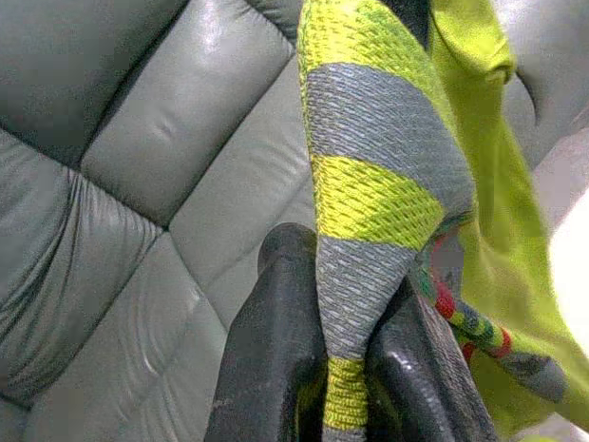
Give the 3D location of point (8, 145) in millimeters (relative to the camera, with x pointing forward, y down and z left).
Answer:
(777, -151, 577)

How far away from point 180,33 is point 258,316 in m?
0.909

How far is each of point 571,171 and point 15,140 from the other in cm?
115.4

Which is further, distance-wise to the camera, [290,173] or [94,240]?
[94,240]

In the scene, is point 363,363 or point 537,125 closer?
point 363,363

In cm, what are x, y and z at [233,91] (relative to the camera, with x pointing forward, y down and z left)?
(83.1, -27.9, 13.2)

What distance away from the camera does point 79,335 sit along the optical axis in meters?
0.821

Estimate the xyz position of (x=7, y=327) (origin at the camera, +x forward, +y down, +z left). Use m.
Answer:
(0.777, 0.214, 0.578)

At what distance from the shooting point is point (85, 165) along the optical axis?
0.851 metres

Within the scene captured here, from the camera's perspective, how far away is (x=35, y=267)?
78.1cm

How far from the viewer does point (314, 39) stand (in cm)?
6.0

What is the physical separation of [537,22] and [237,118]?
567 millimetres

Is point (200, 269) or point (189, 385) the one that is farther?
point (200, 269)

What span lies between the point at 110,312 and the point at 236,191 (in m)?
0.387

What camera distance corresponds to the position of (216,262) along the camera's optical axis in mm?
691

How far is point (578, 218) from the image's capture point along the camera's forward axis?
2.454 ft

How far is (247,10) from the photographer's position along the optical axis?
33.63 inches

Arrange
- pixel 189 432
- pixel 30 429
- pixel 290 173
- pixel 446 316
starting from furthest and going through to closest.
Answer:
pixel 30 429
pixel 290 173
pixel 189 432
pixel 446 316

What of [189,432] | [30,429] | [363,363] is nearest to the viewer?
[363,363]

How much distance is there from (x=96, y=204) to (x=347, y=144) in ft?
2.979

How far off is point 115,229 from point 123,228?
0.015 m

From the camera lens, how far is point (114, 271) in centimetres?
83.7

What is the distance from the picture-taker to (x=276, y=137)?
0.723 m
